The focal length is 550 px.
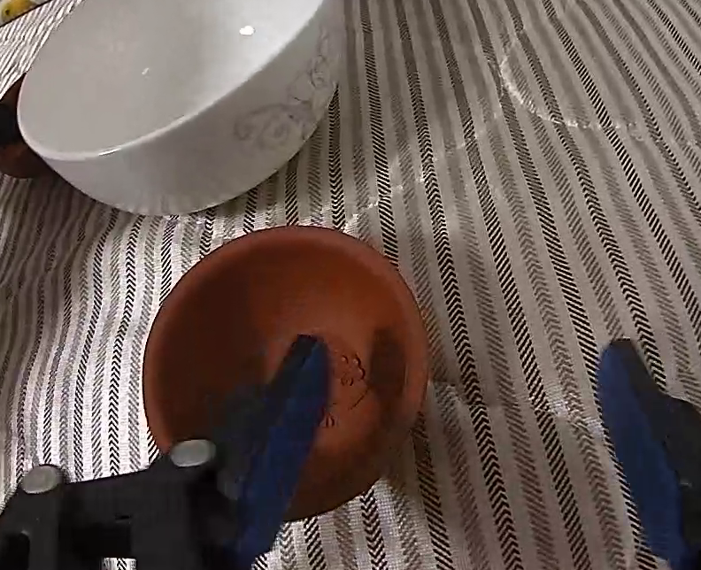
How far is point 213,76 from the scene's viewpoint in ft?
0.665

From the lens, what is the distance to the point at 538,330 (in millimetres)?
142

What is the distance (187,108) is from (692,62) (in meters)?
0.203

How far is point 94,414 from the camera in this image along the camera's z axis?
0.166 m

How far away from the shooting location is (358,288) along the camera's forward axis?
0.442 feet

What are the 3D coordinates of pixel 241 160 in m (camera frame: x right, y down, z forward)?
(-0.033, -0.035, 0.154)

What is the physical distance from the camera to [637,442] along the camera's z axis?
8.3 cm

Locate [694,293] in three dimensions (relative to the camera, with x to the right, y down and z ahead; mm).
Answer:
(96, 5, 133)

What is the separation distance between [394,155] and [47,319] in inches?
5.92

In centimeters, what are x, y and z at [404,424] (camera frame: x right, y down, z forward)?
(1.1, 3.0, 11.3)

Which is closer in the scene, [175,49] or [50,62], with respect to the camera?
[50,62]

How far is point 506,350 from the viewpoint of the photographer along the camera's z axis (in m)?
0.142

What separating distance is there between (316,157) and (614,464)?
0.456 ft

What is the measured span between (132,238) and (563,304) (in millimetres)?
153

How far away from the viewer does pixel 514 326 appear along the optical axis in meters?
0.145

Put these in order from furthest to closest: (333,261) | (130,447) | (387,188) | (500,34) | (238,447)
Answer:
(500,34)
(387,188)
(130,447)
(333,261)
(238,447)

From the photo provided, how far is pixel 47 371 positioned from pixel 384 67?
17.8cm

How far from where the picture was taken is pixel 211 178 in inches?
6.06

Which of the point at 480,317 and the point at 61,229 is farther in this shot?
the point at 61,229

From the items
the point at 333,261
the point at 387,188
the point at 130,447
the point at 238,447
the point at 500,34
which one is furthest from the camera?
the point at 500,34

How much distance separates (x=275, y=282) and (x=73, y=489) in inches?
3.08

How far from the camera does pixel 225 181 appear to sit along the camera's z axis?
0.158 m

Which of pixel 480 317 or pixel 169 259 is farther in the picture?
pixel 169 259
